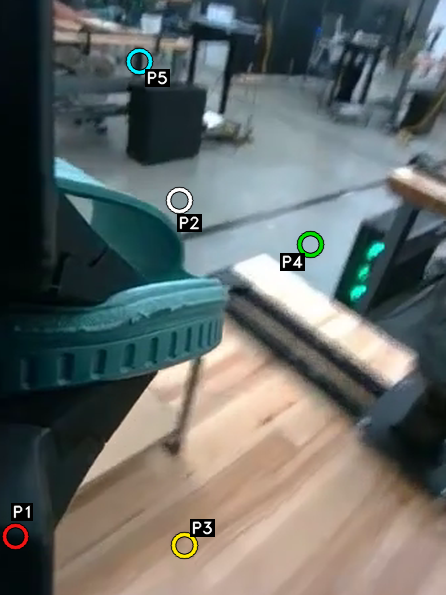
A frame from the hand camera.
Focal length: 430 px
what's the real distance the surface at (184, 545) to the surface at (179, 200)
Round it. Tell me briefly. Around 2.9m, point to point.
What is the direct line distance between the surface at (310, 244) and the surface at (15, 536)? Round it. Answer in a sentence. That's roughly 3.0m.
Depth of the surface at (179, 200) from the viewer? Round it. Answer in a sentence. I'd say 3.1m.
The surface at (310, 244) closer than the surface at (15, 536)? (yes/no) no
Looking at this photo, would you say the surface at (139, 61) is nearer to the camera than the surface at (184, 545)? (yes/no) no
